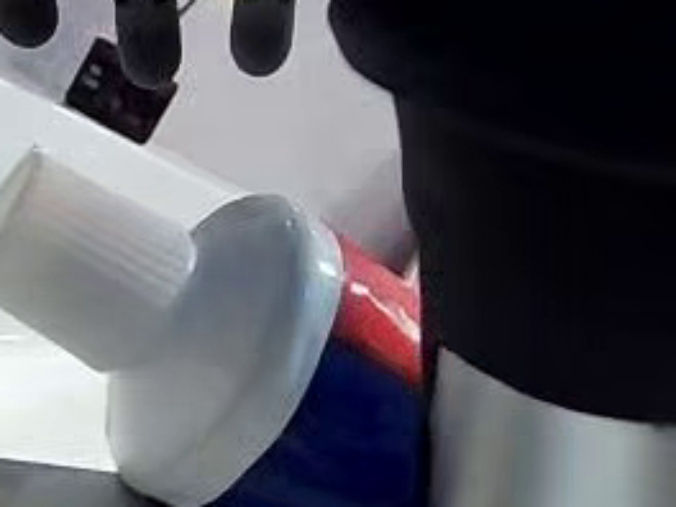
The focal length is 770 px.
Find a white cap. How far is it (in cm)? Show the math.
Location: (111, 265)
Endpoints: (41, 334), (119, 196)
Apparent size = sqrt((119 - 41)^2 + (334 - 196)^2) = 159 px
True size ≈ 2.3 cm
Depth = focal length * true size / apparent size = 770 * 2.3 / 159 = 11.1 cm
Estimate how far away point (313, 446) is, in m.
0.103
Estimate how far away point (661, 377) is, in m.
0.061
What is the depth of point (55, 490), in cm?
10.8
